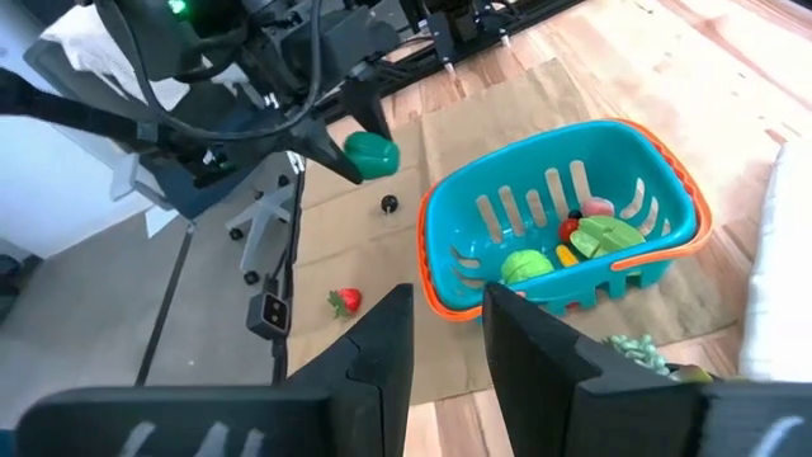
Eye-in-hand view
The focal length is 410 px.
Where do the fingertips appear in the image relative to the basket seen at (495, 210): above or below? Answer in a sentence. In the image, the fingertips are below the basket seen at (495, 210).
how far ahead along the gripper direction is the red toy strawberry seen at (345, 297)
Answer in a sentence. The remaining forward travel before the fingers are even with the red toy strawberry seen at (345, 297) is 34.9 cm.
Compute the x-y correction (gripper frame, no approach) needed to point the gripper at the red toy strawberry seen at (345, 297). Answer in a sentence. Aligning the claw with the red toy strawberry seen at (345, 297) in the end effector's frame takes 9.6 cm to the left and 20.2 cm down.
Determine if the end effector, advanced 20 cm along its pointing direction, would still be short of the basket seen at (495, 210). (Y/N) Y
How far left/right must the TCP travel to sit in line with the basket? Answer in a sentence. Centering the tool tip on the basket calls for a sideways translation of 8.1 cm to the right.
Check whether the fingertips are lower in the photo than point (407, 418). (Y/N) N.
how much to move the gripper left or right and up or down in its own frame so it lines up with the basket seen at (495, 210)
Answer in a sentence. The alignment correction needed for the basket seen at (495, 210) in the tool frame is 8.1 cm to the right and 9.0 cm down.
